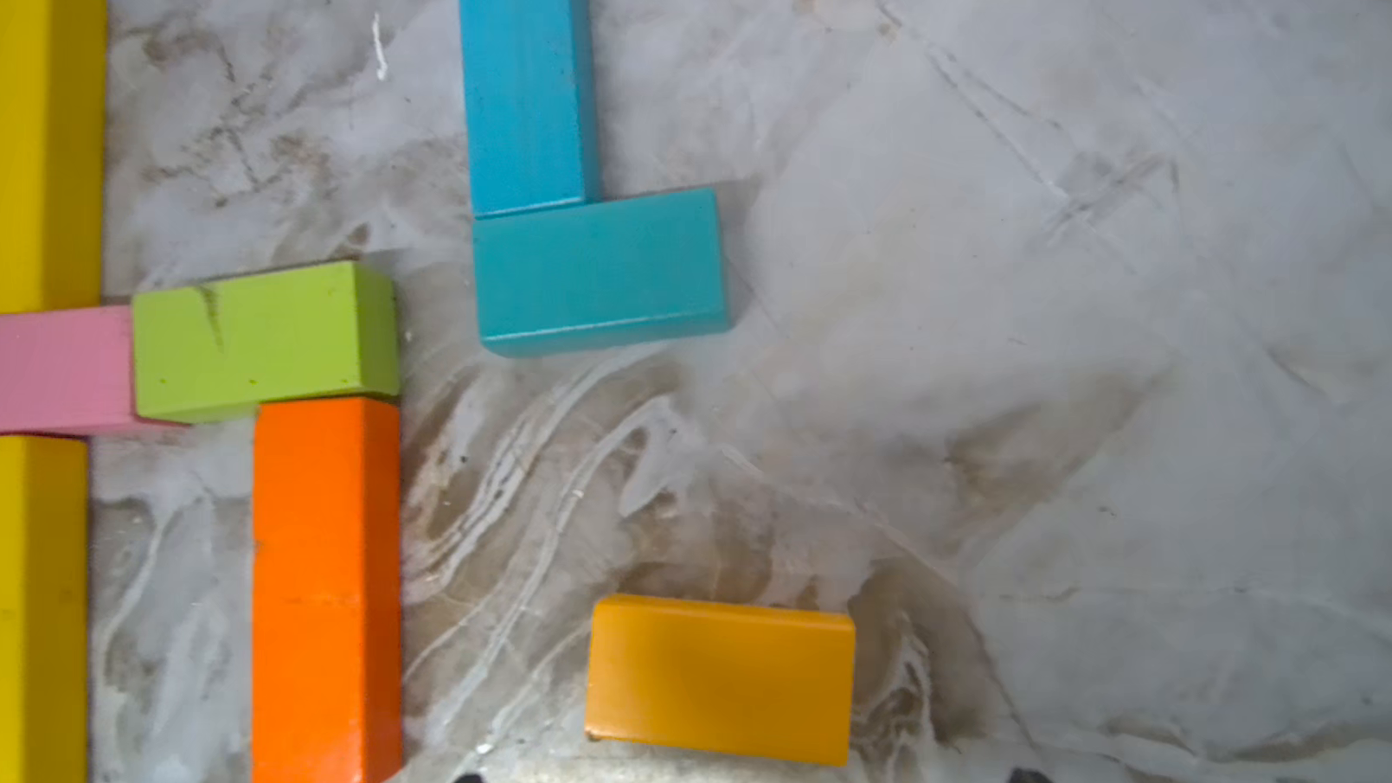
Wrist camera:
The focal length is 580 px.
**Give me a length estimate for the orange-yellow block at x=708, y=677. Don't use digits.**
Six centimetres

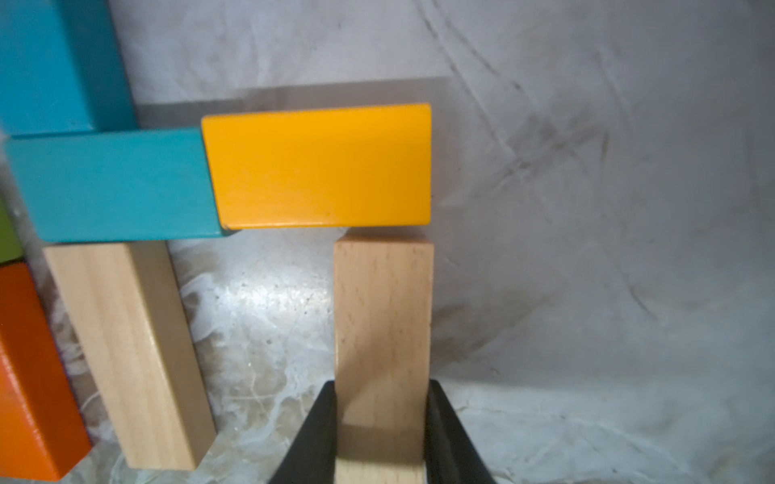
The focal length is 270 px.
**Give me a length estimate for the short orange-yellow block at x=327, y=167. Don't use digits.**
Six centimetres

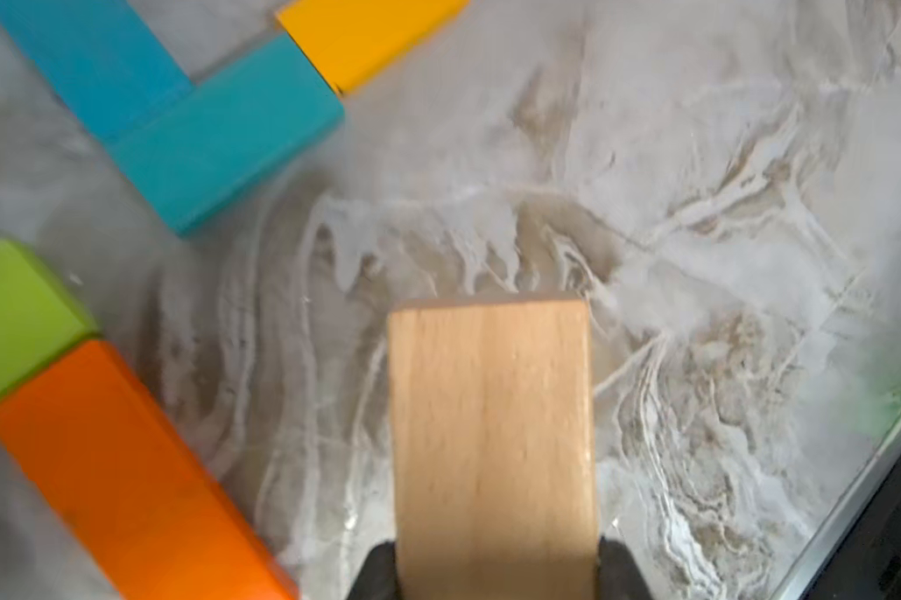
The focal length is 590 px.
**Give me a length estimate for the long teal block at x=263, y=108. Don't use digits.**
Six centimetres

